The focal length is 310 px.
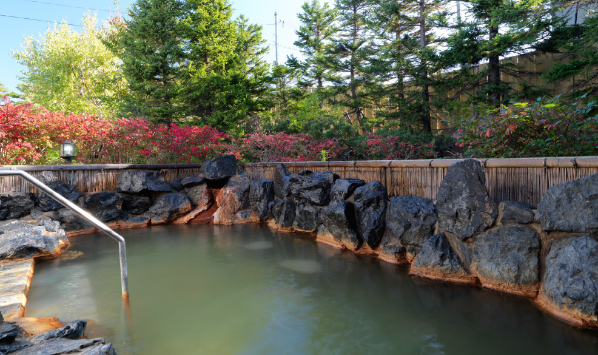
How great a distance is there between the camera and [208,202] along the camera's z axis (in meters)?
8.17

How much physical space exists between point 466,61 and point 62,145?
1034 cm

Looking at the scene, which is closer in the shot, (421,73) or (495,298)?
(495,298)

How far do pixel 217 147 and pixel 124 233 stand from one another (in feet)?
14.9

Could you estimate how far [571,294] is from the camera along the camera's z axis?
275cm

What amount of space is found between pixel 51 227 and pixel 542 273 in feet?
24.3

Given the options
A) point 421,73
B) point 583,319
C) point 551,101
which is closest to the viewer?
point 583,319

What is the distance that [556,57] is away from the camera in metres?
7.67

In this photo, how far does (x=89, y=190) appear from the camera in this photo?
725cm

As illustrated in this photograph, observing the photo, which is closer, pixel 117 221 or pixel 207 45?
pixel 117 221

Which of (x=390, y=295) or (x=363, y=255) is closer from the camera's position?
(x=390, y=295)

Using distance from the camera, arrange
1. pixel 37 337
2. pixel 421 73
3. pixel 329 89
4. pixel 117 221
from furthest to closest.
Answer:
pixel 329 89 → pixel 421 73 → pixel 117 221 → pixel 37 337

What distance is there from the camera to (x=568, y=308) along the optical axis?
9.14 feet

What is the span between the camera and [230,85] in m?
13.8

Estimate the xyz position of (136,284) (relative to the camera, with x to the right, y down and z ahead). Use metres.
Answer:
(-2.04, 1.34, 3.94)

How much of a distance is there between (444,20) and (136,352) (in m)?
11.2

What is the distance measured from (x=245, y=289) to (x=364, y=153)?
521 centimetres

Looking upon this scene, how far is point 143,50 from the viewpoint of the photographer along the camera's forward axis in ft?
44.1

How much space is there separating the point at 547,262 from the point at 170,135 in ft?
30.1

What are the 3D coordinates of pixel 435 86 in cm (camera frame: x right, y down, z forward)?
(407, -270, 932)

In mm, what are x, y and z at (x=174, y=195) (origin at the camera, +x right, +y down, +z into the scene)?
(-3108, 454, 7820)

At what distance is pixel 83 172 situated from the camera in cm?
713

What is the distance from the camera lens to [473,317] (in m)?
2.98
